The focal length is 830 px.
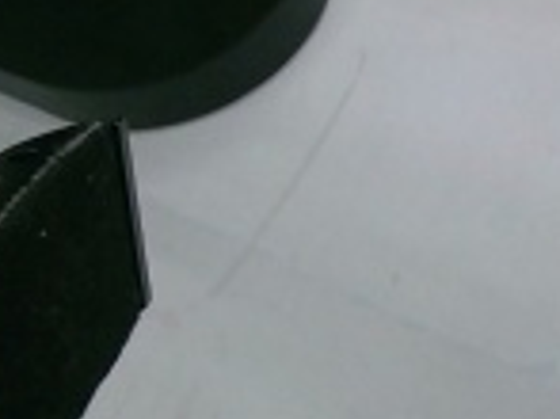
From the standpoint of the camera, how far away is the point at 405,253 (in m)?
0.30

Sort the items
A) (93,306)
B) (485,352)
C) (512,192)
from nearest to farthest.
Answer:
(93,306), (485,352), (512,192)

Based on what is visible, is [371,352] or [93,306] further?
[371,352]

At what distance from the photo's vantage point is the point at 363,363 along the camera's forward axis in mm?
284

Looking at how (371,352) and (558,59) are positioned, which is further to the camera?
(558,59)

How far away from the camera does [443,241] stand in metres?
0.29

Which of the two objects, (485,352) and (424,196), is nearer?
(485,352)

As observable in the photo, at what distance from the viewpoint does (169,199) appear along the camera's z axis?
334 mm

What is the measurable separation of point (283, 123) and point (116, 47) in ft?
0.29

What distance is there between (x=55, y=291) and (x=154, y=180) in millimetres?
261

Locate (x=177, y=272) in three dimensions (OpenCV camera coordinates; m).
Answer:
(-0.035, 0.022, 0.319)

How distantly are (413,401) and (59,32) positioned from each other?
23.0 centimetres

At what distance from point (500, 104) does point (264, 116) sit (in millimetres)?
95

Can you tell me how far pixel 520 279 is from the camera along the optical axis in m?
0.28

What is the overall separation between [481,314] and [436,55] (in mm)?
111

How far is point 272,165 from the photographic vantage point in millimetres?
328

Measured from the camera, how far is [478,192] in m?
0.30

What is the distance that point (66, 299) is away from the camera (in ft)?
0.27

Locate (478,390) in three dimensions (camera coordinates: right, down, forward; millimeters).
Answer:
(64, 59, 268)

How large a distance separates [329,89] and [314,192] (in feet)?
0.15

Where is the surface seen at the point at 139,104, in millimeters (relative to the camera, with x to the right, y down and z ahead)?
(-53, -41, 334)

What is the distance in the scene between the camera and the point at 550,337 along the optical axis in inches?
10.55

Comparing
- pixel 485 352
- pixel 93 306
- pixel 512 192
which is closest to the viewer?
pixel 93 306
